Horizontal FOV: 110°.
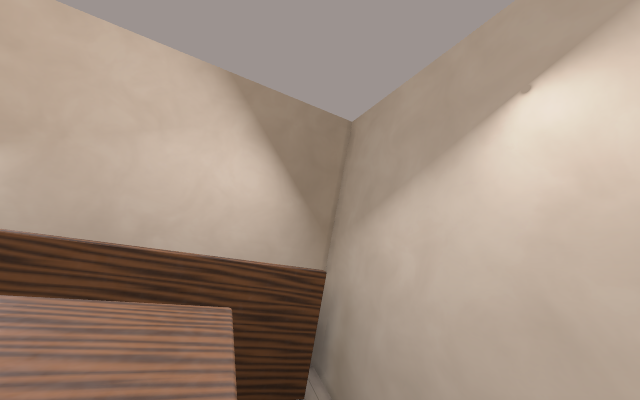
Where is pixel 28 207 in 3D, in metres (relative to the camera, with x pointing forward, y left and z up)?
(1.405, 1.809, -0.047)

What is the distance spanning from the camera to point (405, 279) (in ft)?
4.038

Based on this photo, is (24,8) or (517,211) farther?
(24,8)

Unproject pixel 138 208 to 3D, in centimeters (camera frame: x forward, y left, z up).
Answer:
(161.6, 129.5, -6.1)

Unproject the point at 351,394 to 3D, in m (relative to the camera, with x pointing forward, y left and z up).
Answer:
(1.414, -0.197, -1.215)

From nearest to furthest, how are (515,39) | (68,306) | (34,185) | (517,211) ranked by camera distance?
(68,306)
(517,211)
(515,39)
(34,185)

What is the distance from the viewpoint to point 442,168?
117.5 centimetres

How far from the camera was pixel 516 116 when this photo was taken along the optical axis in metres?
0.904

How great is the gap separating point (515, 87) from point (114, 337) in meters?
1.611

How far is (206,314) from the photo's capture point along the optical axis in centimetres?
82.4

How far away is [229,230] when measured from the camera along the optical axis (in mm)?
1835

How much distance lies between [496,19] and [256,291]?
1957 millimetres

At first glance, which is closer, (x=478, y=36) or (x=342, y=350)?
(x=478, y=36)

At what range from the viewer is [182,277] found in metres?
1.308

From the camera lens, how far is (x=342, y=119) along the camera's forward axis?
2.304 meters

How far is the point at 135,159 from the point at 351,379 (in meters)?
2.105

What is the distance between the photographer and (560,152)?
0.754m

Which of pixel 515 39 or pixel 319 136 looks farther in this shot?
pixel 319 136

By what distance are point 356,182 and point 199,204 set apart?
1.288 metres

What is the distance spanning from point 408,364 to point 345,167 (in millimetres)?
1612

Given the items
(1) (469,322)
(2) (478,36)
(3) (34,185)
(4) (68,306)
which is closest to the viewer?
(4) (68,306)

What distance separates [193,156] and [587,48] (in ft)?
7.025

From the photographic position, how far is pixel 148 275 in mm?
1248
